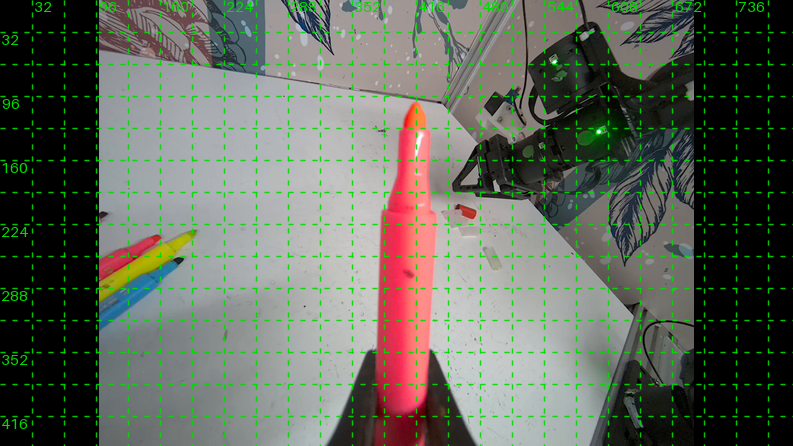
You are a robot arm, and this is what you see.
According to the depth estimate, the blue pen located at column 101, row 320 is 18.4 cm from the camera.
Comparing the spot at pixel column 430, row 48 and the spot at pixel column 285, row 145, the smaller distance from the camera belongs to the spot at pixel column 285, row 145.
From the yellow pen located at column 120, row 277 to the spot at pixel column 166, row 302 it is 3.5 cm.
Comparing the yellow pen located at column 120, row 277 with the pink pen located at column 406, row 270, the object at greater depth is the yellow pen.
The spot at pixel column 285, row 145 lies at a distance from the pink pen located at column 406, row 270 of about 38.8 cm.
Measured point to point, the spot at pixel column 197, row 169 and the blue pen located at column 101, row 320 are 17.1 cm apart.
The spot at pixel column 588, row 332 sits 43.3 cm from the camera.
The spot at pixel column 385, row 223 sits 6.3 cm from the camera.
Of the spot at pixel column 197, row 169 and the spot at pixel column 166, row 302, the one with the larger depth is the spot at pixel column 197, row 169.
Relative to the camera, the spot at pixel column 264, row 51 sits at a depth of 48.0 cm.
